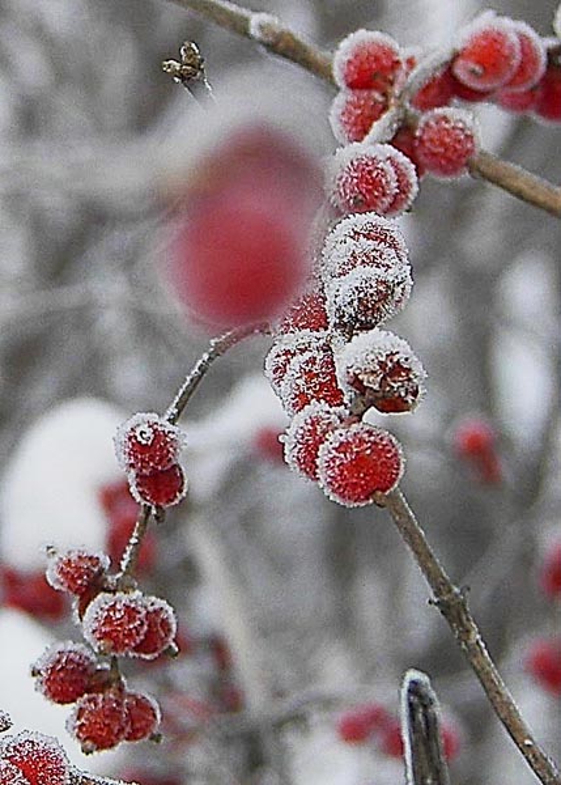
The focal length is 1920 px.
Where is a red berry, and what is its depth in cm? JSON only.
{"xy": [360, 465], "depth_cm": 15.5}
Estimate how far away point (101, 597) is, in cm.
17.5
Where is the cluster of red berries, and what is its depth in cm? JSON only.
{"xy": [347, 363], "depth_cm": 15.2}
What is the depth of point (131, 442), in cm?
17.2
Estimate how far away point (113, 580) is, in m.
0.178
